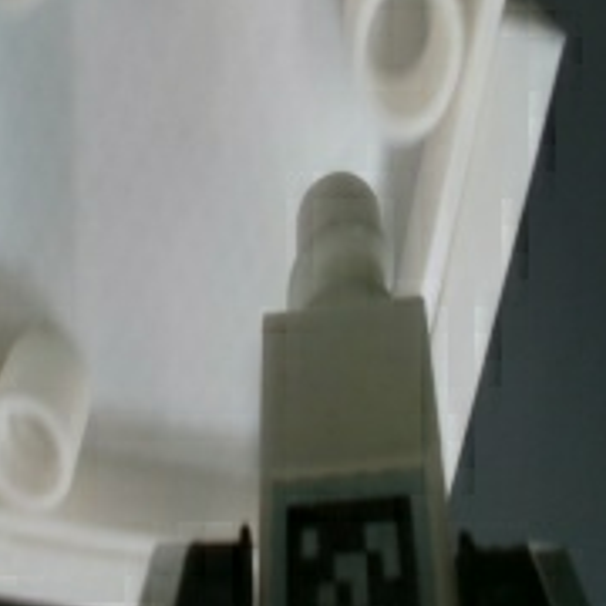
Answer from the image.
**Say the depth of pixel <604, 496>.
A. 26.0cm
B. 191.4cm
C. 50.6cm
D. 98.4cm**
A

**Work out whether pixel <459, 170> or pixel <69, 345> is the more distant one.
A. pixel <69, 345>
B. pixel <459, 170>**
A

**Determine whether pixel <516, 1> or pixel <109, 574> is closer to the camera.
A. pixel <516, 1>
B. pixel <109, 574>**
A

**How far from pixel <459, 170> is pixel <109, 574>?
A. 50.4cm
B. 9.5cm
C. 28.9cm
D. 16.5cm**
D

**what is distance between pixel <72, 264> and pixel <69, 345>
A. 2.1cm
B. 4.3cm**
A

